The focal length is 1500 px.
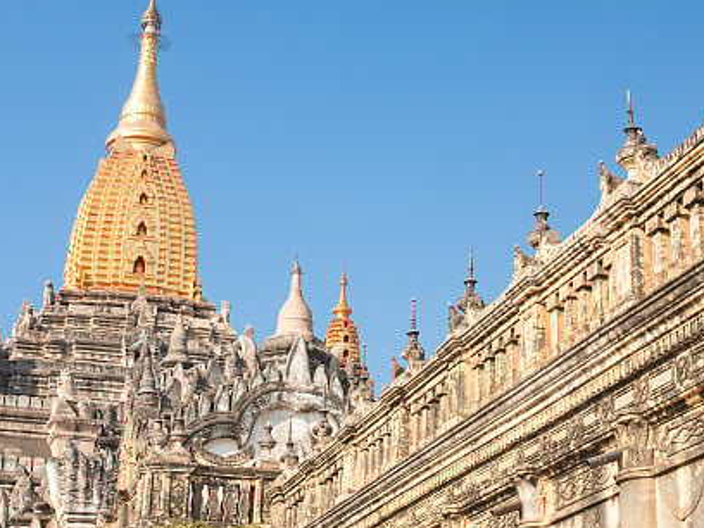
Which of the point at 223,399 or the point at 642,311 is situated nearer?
the point at 642,311

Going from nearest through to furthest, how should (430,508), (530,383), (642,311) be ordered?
(642,311), (530,383), (430,508)

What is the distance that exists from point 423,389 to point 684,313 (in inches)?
415

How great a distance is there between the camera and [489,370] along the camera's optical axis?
22.8 metres

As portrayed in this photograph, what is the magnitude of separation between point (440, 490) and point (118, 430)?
42471 mm

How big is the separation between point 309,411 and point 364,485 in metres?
26.1

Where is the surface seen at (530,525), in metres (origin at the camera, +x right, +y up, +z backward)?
(2.28, -3.34, -19.19)

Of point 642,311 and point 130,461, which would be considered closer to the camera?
point 642,311

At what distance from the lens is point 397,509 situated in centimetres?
2529

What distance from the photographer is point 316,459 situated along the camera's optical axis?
32686 mm

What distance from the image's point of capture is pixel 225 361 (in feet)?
212

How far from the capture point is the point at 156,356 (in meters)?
74.6

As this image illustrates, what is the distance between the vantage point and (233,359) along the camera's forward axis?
6309 cm

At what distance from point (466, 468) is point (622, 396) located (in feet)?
17.7

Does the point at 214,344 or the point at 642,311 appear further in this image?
the point at 214,344

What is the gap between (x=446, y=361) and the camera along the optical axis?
2451cm

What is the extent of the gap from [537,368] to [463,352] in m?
3.94

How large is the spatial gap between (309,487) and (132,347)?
4704 cm

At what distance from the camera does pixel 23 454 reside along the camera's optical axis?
234 ft

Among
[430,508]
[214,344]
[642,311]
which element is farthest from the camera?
[214,344]

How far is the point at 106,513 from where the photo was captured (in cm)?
4627

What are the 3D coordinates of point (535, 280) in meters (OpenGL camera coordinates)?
(2.53, -0.23, -20.56)

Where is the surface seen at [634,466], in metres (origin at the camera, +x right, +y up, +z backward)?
(3.09, -2.22, -16.42)
